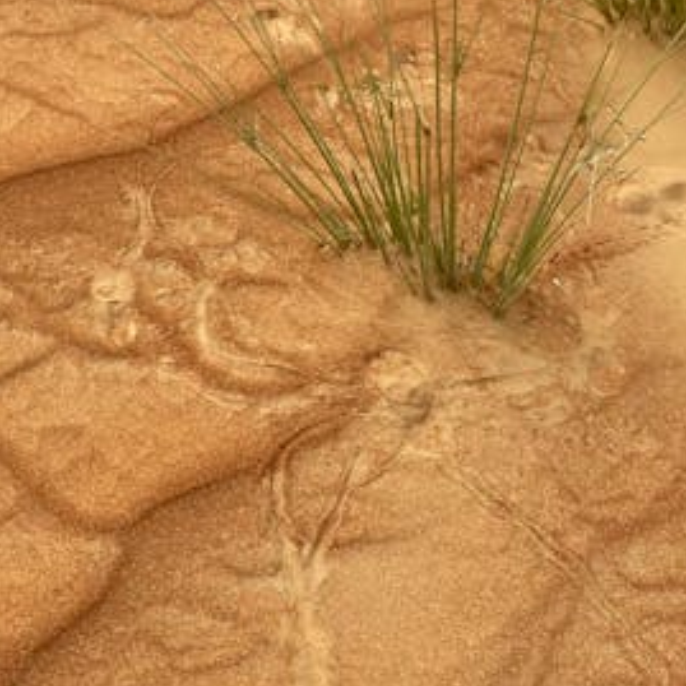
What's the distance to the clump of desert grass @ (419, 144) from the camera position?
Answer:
203 cm
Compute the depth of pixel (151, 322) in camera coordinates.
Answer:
208 cm
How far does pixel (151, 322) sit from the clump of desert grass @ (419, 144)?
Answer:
27 cm
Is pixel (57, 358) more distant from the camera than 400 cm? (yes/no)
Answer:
No
